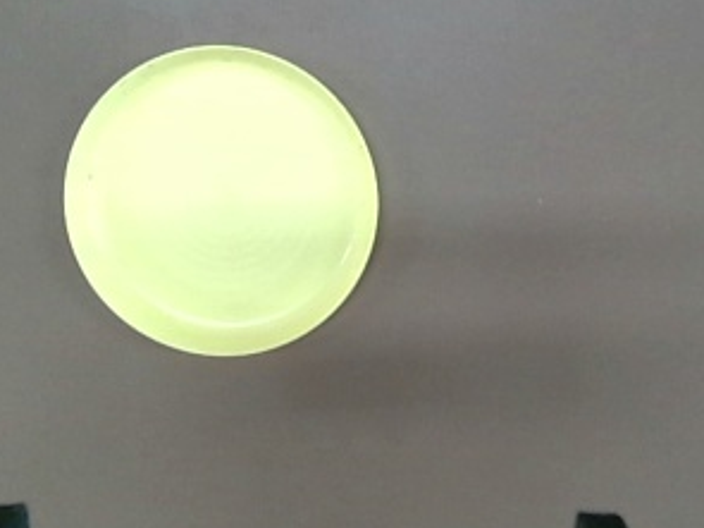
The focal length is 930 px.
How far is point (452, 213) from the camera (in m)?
0.56
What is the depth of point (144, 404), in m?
0.58
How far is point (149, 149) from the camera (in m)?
0.56
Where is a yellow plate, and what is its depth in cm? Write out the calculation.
Location: (218, 185)
Opposite edges: (65, 200), (378, 200)
Span in the image = 378 - 65 = 313 px
Physical span: about 18.8 cm
Depth = focal length * physical span / span in the image = 930 * 18.8 / 313 = 55.9 cm
